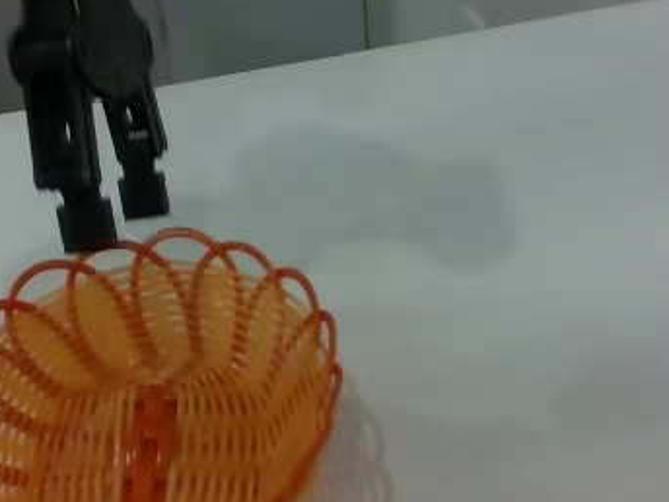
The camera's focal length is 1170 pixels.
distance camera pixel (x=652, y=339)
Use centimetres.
48.9 cm
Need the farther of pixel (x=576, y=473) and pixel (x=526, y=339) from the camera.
pixel (x=526, y=339)
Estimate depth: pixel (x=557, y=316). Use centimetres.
50.5 cm
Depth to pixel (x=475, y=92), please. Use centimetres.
70.5 cm
